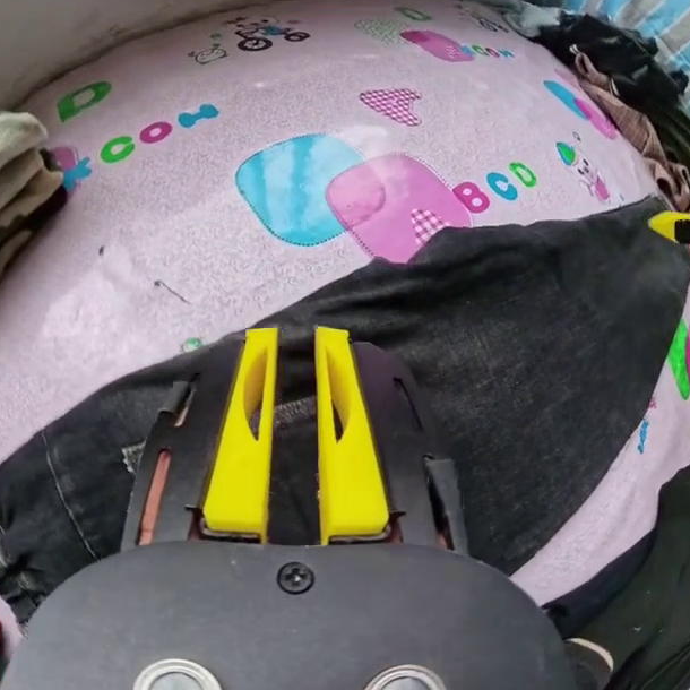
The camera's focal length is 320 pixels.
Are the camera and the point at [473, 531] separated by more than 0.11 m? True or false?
True.
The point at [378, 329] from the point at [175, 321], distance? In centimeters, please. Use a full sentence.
distance from the point at [378, 329] to the point at [175, 321] is roughly 15.6 cm
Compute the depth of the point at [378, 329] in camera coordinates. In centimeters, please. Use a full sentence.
The distance from the camera to the point at [378, 329] is 21.7 cm.
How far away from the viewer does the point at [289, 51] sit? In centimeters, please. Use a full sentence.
Measured from the camera, the point at [289, 51] is 34.4 cm away.
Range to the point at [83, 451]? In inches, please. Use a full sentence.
The distance from the camera to the point at [83, 451] is 6.3 in.
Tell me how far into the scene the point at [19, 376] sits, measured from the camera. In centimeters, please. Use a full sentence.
Measured from the camera, the point at [19, 376] is 18.5 cm away.
